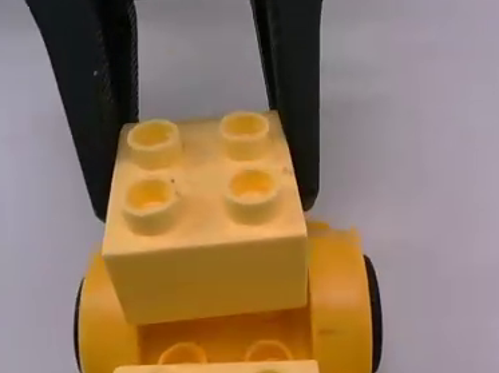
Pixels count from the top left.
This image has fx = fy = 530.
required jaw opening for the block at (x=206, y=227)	3 cm
